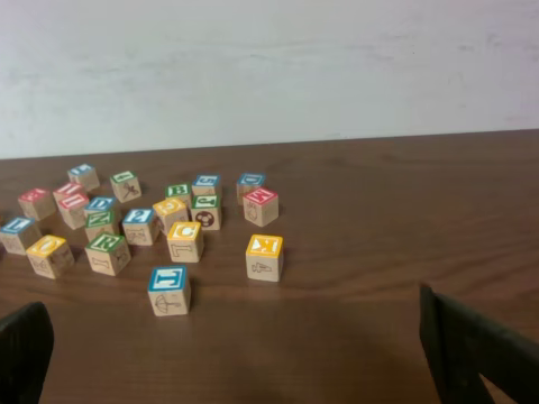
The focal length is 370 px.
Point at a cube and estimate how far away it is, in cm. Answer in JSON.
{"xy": [185, 245], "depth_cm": 36.4}
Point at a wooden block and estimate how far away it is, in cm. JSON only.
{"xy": [51, 258], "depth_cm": 36.2}
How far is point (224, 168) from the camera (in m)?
0.553
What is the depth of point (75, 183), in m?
0.519
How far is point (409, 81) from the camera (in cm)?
54.5
